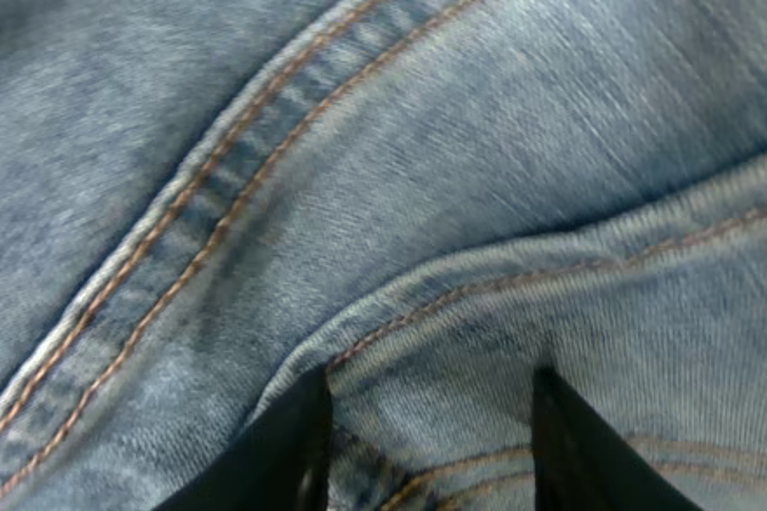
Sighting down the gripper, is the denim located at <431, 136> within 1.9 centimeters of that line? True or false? False
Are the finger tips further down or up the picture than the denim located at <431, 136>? Down
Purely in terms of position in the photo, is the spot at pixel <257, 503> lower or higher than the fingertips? Lower
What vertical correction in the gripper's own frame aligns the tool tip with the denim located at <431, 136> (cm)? up: 4.0
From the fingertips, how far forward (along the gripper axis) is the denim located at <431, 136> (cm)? 1.9
